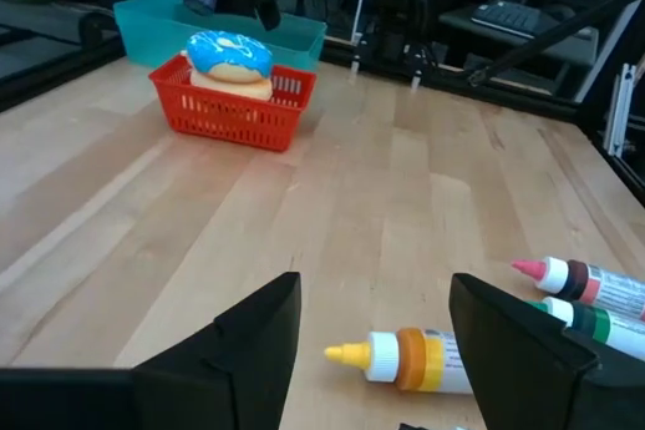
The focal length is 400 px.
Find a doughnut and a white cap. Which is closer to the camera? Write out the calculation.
Doughnut: pixel (227, 55), depth ≈ 37.6 cm
White cap: pixel (385, 347), depth ≈ 23.1 cm
Compare the depths: 23.1 < 37.6
Closer: white cap
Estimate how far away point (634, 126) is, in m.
0.69
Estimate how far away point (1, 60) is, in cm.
222.0
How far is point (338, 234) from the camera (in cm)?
34.6
